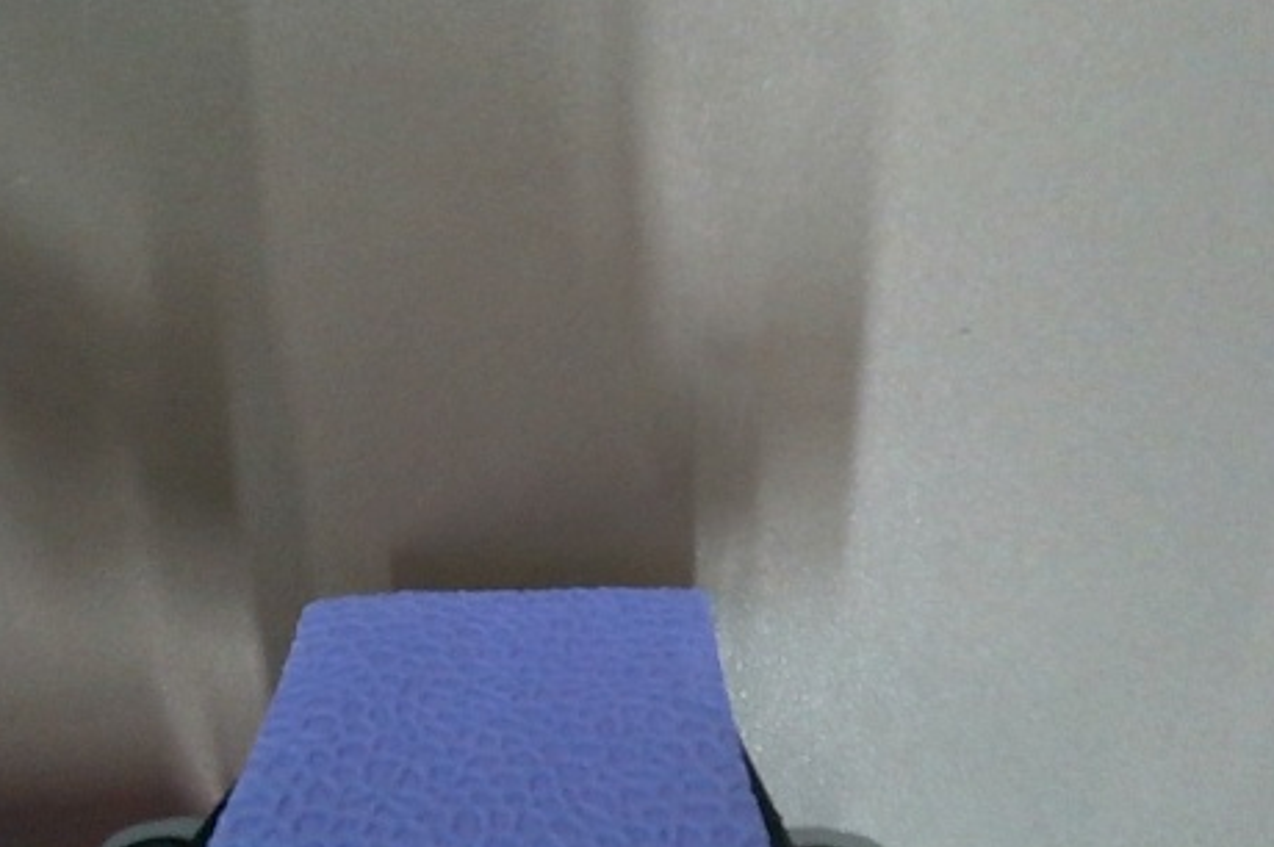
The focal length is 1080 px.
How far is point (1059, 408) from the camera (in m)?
0.155
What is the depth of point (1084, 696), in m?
0.169
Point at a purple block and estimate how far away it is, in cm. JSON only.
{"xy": [491, 840], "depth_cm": 10.7}
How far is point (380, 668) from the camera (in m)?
0.134
